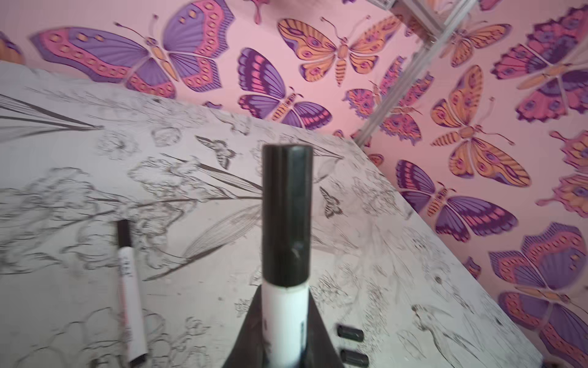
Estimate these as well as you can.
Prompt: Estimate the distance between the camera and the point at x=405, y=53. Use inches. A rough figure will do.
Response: The z-distance from the camera to the point at x=405, y=53 is 26 in.

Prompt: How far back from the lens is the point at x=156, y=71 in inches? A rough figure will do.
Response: The camera sees the point at x=156, y=71 at a depth of 17 in.

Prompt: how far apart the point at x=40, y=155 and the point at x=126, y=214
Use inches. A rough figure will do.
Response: The point at x=126, y=214 lies at a distance from the point at x=40, y=155 of about 5 in.

